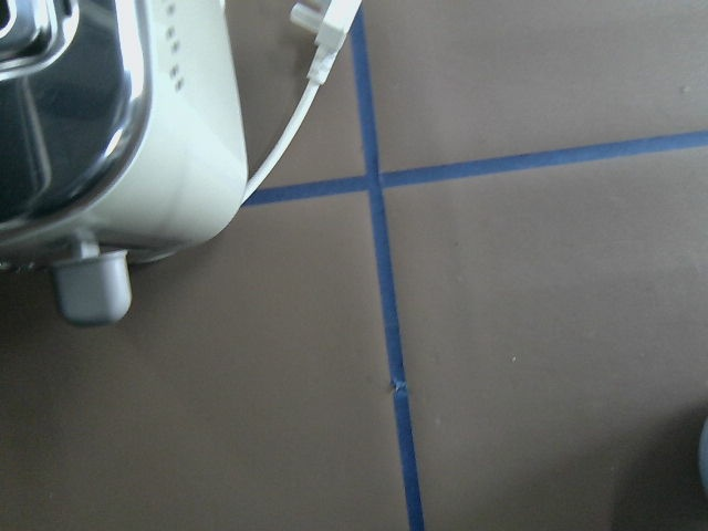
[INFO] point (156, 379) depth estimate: 33.5 cm.
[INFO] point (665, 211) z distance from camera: 33.6 cm.
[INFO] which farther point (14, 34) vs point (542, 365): Point (542, 365).
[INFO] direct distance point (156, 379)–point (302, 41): 23.8 cm.
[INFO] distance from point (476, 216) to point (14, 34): 26.1 cm.
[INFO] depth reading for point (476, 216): 33.4 cm.
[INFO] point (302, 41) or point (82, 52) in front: Point (82, 52).
